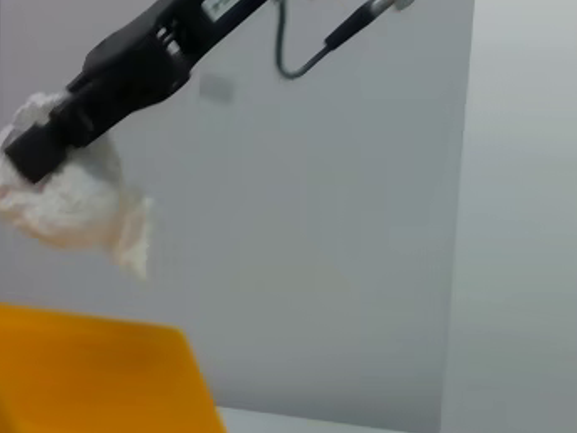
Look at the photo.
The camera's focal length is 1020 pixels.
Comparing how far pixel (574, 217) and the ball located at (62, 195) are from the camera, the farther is pixel (574, 217).
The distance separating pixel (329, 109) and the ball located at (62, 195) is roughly 389 mm.
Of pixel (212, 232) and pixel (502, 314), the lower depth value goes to pixel (212, 232).
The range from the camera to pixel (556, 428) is 2369 mm.
